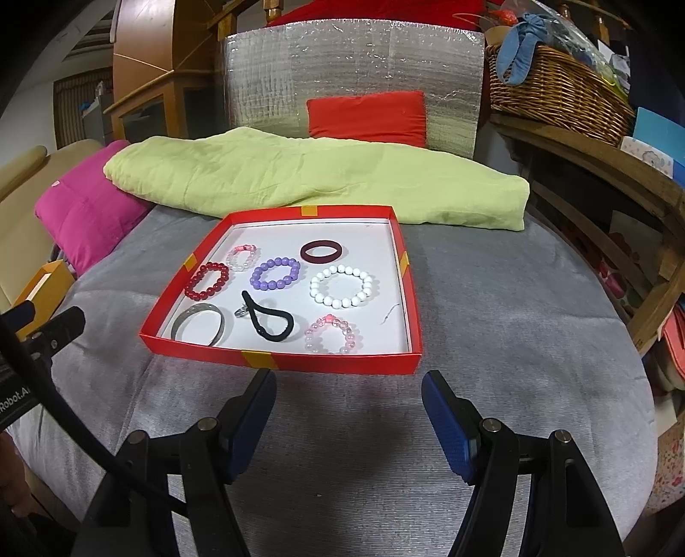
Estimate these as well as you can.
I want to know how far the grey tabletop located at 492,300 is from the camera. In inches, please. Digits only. 10.9
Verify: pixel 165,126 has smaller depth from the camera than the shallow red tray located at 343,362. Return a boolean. false
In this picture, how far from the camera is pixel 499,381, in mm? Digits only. 198
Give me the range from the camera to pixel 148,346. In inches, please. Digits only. 8.3
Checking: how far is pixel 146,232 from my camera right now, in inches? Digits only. 16.3
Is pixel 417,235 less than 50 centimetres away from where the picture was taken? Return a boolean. true
